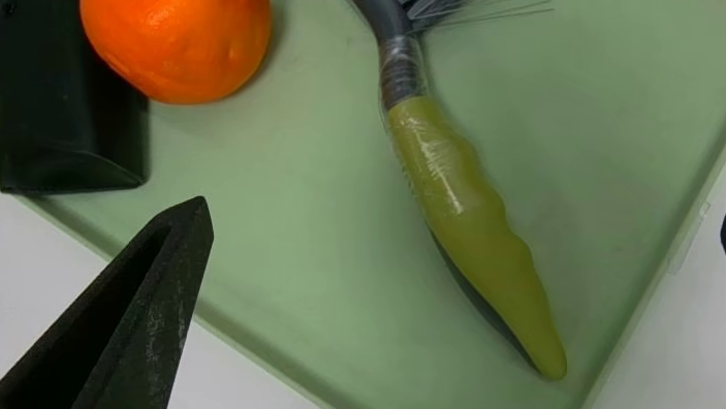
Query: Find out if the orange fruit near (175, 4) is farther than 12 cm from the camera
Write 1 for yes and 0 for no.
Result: 1
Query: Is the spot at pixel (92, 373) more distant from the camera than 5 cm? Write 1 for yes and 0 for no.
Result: 1
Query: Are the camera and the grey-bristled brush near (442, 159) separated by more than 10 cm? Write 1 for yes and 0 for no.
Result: 1
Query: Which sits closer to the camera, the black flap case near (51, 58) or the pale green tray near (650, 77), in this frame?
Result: pale green tray
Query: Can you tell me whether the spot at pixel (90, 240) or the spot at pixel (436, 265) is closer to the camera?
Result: spot at pixel (436, 265)
